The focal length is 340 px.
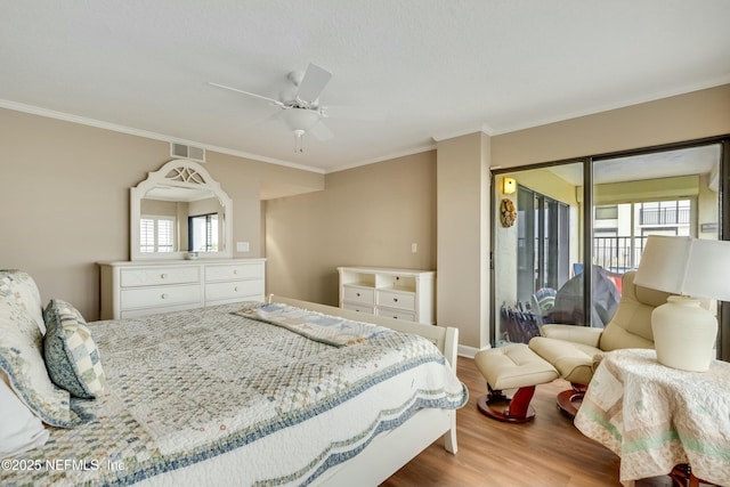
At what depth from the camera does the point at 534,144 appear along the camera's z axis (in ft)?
11.0

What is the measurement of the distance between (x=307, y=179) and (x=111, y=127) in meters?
2.46

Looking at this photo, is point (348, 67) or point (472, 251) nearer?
point (348, 67)

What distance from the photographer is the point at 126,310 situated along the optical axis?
3.04 meters

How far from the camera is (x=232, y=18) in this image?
70.3 inches

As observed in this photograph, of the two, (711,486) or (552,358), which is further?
(552,358)

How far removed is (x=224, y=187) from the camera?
4215 millimetres

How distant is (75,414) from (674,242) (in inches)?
96.0

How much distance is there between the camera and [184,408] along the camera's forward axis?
1.06m

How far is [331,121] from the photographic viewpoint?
10.7 ft

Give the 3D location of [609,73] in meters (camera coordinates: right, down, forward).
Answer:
(1.73, -1.20, 2.39)

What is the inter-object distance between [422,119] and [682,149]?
2094mm

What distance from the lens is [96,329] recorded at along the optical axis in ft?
6.54

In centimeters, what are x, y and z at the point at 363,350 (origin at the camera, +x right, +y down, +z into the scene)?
(-1, 50, 158)

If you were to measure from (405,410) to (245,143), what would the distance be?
349cm

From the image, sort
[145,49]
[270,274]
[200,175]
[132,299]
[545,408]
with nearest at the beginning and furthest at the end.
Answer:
[145,49] → [545,408] → [132,299] → [200,175] → [270,274]

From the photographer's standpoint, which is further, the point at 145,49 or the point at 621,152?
the point at 621,152

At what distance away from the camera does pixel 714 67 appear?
7.63 ft

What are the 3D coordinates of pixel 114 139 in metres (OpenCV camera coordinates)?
(-2.52, -1.05, 3.41)

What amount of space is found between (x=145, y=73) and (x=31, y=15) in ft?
2.07

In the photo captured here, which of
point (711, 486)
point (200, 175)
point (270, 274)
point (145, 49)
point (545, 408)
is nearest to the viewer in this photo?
point (711, 486)

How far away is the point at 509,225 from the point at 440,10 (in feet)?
8.04

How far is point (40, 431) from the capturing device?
0.90 m
